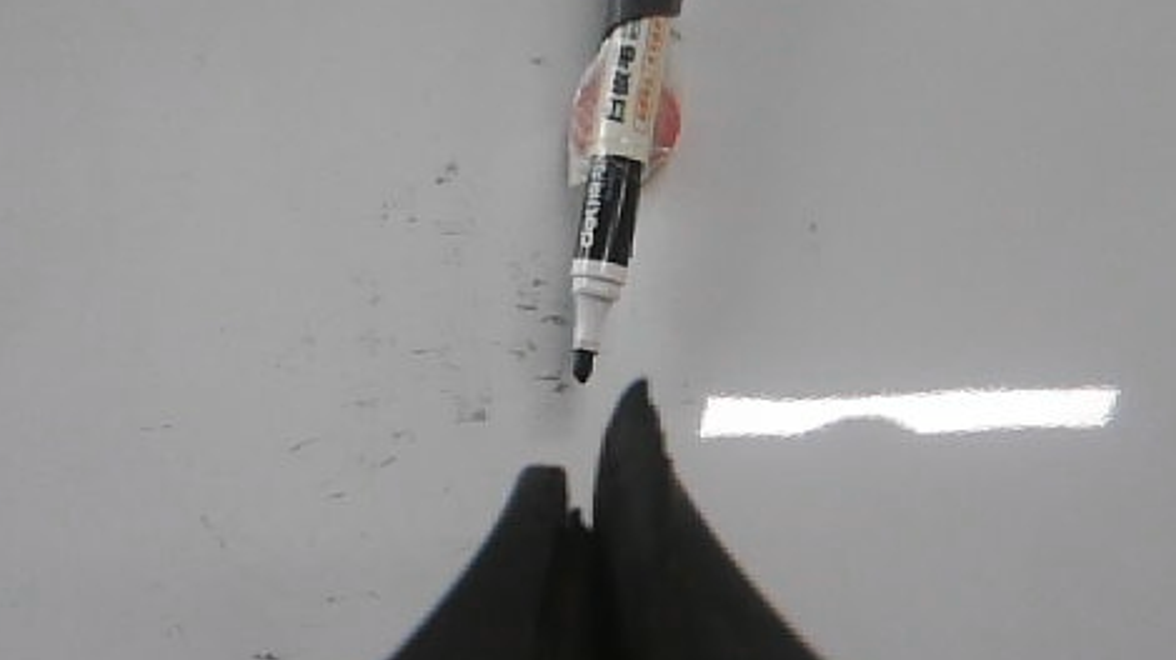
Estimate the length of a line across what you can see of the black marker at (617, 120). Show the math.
Actual size ≈ 1.6 cm
Edges: (593, 116), (655, 127)
Size in the image = √((655 - 593)² + (127 - 116)²) = 63 px
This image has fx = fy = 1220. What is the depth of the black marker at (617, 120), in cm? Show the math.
Depth = focal length · actual size / size in the image = 1220 · 1.6 / 63 = 31.0 cm
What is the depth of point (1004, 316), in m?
0.335
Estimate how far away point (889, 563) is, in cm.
32.3
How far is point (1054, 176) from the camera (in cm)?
34.1
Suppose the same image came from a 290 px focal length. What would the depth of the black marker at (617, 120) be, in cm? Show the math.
Depth = focal length · actual size / size in the image = 290 · 1.6 / 63 = 7.4 cm
